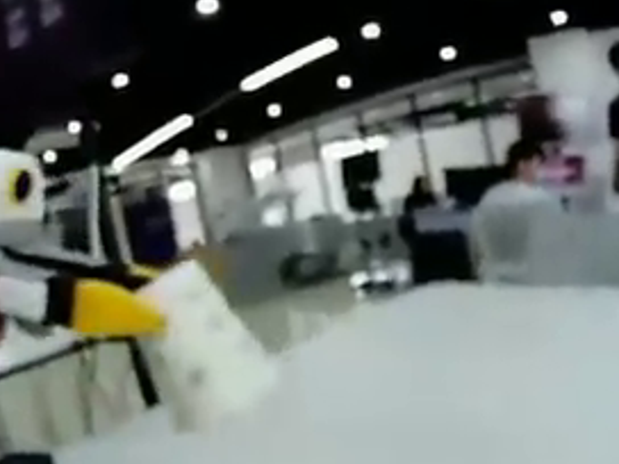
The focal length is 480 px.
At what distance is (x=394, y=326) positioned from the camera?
3.158 feet

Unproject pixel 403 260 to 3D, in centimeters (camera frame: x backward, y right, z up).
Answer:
(-521.6, 103.4, -29.0)

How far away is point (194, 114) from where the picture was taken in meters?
5.306

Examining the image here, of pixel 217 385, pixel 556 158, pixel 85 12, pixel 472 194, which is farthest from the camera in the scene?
pixel 472 194

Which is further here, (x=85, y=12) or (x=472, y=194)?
(x=472, y=194)

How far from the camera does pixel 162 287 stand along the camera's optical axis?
25.3 cm

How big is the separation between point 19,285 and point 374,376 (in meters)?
0.571

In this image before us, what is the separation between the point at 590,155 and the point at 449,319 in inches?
96.97

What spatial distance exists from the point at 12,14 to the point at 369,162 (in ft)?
14.662

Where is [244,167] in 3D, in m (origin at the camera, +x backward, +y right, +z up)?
(-5.352, -0.708, 0.736)

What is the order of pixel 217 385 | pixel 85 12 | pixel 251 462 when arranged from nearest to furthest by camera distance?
pixel 217 385 → pixel 251 462 → pixel 85 12

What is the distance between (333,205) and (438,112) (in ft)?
5.424

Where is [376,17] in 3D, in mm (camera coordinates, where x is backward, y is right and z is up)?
(-4289, 675, 2082)

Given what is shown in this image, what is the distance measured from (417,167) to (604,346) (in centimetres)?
488.0

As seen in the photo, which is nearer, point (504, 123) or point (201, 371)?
point (201, 371)

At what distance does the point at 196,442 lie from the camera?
562mm

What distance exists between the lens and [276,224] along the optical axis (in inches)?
210.72

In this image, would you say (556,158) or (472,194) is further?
(472,194)

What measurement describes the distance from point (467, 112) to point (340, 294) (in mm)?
2565

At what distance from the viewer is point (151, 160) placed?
5.263 m

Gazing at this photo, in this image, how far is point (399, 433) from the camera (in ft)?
1.662

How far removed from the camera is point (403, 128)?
541.1cm

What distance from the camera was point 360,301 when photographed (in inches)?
184.03
